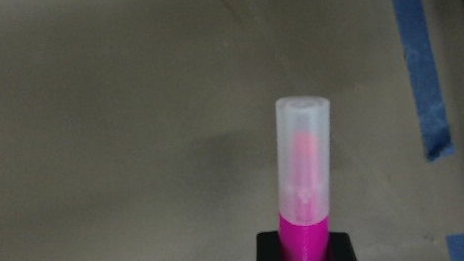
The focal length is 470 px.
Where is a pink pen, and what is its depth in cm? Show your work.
Pixel: (302, 116)
Edges: (280, 215), (327, 215)
Size in pixels = 327 − 280 = 47 px
Real size ≈ 1.5 cm
Depth = focal length × real size / size in pixels = 470 × 1.5 / 47 = 15.0 cm
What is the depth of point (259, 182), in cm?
18.0
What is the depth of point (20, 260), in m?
0.19
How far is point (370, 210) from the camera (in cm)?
18.0
